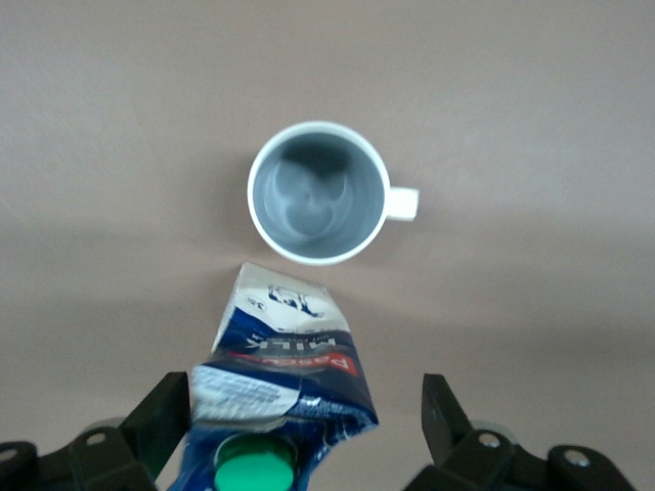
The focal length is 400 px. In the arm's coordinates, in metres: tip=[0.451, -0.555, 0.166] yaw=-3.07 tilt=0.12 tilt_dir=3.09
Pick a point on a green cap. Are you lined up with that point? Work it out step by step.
Green cap: pixel (253, 462)
Where the gripper would land: (305, 399)
Offset right in the picture ≈ -0.019 m
Offset up in the picture ≈ -0.003 m
Picture right, in the arm's axes = (cos(yaw), sin(yaw)) = (cos(-3.07), sin(-3.07)) = (-0.997, -0.072)
Picture up, in the arm's axes = (-sin(yaw), cos(yaw)) = (0.072, -0.997)
Move = offset right · picture right + offset up · picture up = -0.019 · (-0.997, -0.072) + (-0.003) · (0.072, -0.997) = (0.019, 0.004) m
New position = tip + move = (0.451, -0.555) + (0.019, 0.004) = (0.470, -0.551) m
Length of the move = √(0.019² + 0.004²) = 0.019 m
Lined up (within 0.02 m)? 0.019 < 0.02, so yes
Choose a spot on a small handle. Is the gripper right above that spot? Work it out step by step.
Small handle: pixel (403, 198)
Where the gripper would land: (305, 399)
Offset right in the picture ≈ 0.068 m
Offset up in the picture ≈ 0.083 m
Picture right, in the arm's axes = (cos(yaw), sin(yaw)) = (cos(-3.07), sin(-3.07)) = (-0.997, -0.072)
Picture up, in the arm's axes = (-sin(yaw), cos(yaw)) = (0.072, -0.997)
Move = offset right · picture right + offset up · picture up = 0.068 · (-0.997, -0.072) + 0.083 · (0.072, -0.997) = (-0.062, -0.088) m
New position = tip + move = (0.451, -0.555) + (-0.062, -0.088) = (0.389, -0.643) m
Length of the move = √((-0.062)² + (-0.088)²) = 0.108 m
Lined up (within 0.02 m)? 0.108 ≥ 0.02, so no
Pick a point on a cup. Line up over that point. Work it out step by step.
Cup: pixel (321, 194)
Where the gripper would land: (305, 399)
Offset right in the picture ≈ 0.024 m
Offset up in the picture ≈ 0.089 m
Picture right, in the arm's axes = (cos(yaw), sin(yaw)) = (cos(-3.07), sin(-3.07)) = (-0.997, -0.072)
Picture up, in the arm's axes = (-sin(yaw), cos(yaw)) = (0.072, -0.997)
Move = offset right · picture right + offset up · picture up = 0.024 · (-0.997, -0.072) + 0.089 · (0.072, -0.997) = (-0.018, -0.090) m
New position = tip + move = (0.451, -0.555) + (-0.018, -0.090) = (0.433, -0.645) m
Length of the move = √((-0.018)² + (-0.090)²) = 0.092 m
Lined up before moving (within 0.02 m)? 0.092 ≥ 0.02, so no
